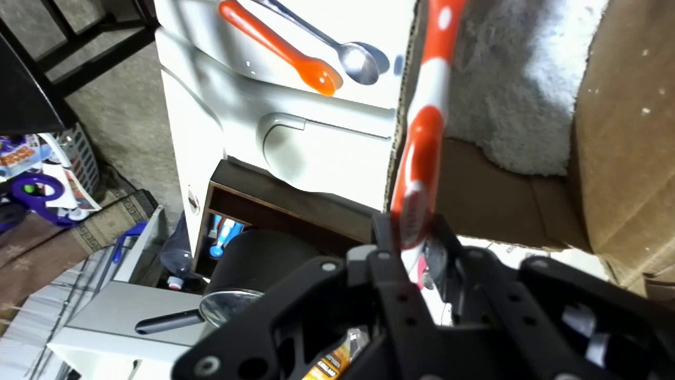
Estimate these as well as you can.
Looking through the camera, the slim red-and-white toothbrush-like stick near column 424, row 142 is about 144 mm away.
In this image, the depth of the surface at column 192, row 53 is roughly 536 mm.
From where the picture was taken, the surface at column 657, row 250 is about 219 mm away.
